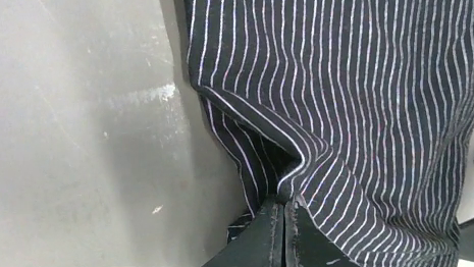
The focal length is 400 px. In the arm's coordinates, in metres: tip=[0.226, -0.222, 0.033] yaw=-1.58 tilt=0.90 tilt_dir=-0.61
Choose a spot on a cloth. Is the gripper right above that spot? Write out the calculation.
Cloth: at (344, 23)
Spot straight below the gripper: (256, 191)
Error right in the picture ≈ 0.040 m
Error up in the picture ≈ 0.069 m
Picture right, in the arm's axes = (cos(yaw), sin(yaw)) = (cos(-1.58), sin(-1.58)) = (-0.009, -1.000)
Picture up, in the arm's axes = (-sin(yaw), cos(yaw)) = (1.000, -0.009)
Move = error right × picture right + error up × picture up = 0.040 × (-0.009, -1.000) + 0.069 × (1.000, -0.009) = (0.069, -0.041) m
Goal = tip + move = (0.226, -0.222) + (0.069, -0.041) = (0.295, -0.263) m
Length of the move = √(0.069² + (-0.041)²) = 0.080 m
Lined up (within 0.02 m)? 0.080 ≥ 0.02, so no
